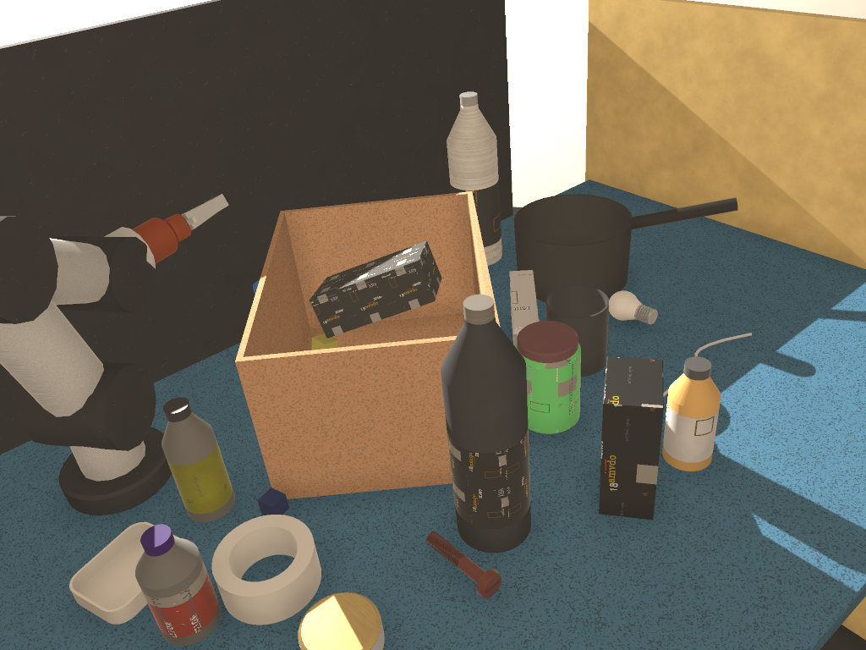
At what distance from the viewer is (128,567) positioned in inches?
35.53

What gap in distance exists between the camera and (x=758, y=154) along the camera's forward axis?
1.37m

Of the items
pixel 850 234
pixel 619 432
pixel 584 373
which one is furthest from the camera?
pixel 850 234

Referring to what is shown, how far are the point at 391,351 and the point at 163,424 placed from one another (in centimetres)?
45.8

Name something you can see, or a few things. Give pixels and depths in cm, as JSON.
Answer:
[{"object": "bottle", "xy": [487, 432], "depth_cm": 77.4}]

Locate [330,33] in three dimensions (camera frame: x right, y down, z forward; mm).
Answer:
(-199, -566, 1482)

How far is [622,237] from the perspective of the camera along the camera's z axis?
49.31 inches

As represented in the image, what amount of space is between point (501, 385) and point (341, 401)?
0.23 metres

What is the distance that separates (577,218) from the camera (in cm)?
141.1

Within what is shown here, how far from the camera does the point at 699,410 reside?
89.7 centimetres

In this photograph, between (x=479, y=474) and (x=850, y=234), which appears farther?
(x=850, y=234)

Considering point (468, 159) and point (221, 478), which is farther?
point (468, 159)

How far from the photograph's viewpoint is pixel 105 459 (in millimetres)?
967

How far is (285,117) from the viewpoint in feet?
4.89

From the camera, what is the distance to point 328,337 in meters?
1.05

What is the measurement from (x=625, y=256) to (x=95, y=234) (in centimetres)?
92.0

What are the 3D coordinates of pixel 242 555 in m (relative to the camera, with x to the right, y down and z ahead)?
(-0.218, 0.264, 0.874)

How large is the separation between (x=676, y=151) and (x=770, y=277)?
341mm
